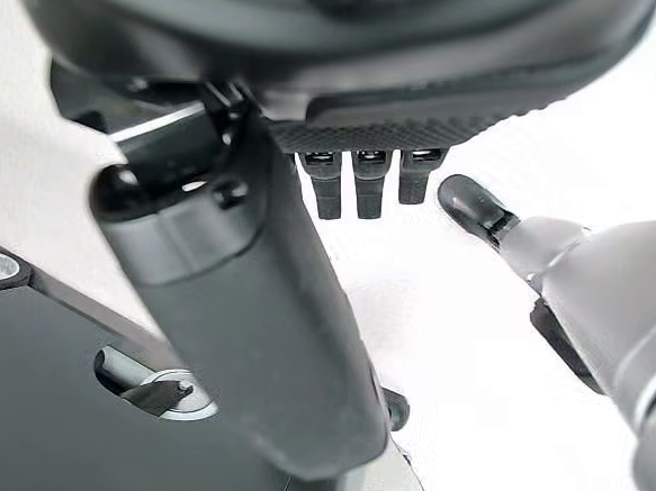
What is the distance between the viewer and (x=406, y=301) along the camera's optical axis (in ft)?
1.881

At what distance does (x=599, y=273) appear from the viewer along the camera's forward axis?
0.493 ft

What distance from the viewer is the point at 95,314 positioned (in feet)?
2.053

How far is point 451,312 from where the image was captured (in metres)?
0.564

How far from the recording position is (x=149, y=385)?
0.533 meters

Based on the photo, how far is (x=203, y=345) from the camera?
5.1cm

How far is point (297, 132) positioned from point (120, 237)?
5.9 cm

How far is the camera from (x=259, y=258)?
0.047m

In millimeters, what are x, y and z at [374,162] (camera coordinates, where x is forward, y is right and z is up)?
(154, 21, 38)

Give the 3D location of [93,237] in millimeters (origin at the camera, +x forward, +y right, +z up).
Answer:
(630, -434, 15)

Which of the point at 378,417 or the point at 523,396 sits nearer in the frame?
the point at 378,417

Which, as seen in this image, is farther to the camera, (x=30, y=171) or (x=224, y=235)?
(x=30, y=171)

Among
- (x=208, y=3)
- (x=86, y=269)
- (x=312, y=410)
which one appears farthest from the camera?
(x=86, y=269)

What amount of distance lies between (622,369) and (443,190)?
453 millimetres

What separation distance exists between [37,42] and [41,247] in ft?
1.248

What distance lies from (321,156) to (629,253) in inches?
5.34

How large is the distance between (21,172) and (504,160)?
0.870 m

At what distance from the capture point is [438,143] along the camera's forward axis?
96 millimetres

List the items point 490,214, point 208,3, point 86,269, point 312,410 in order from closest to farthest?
point 208,3
point 312,410
point 490,214
point 86,269

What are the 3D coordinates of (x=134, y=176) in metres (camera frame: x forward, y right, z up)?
(0.049, -0.028, 0.010)

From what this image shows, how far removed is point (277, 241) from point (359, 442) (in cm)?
4.7

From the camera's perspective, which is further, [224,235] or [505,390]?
[505,390]

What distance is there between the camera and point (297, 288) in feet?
0.169
